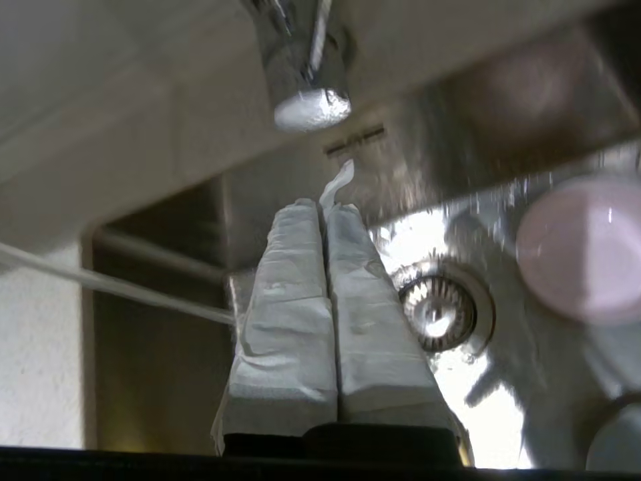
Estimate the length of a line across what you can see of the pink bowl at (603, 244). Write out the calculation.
Physical size ≈ 13.9 cm
Edges: (597, 174), (612, 325)
Size in the image = √((612 − 597)² + (325 − 174)²) = 152 px
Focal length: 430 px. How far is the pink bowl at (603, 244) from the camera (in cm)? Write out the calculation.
Depth = focal length × physical size ÷ size in the image = 430 × 13.9 ÷ 152 = 39.3 cm
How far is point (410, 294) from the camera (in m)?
0.46
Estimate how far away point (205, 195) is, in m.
0.37
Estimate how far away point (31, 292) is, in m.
0.40
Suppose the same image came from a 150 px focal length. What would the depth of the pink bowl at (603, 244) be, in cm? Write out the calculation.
Depth = focal length × physical size ÷ size in the image = 150 × 13.9 ÷ 152 = 13.7 cm
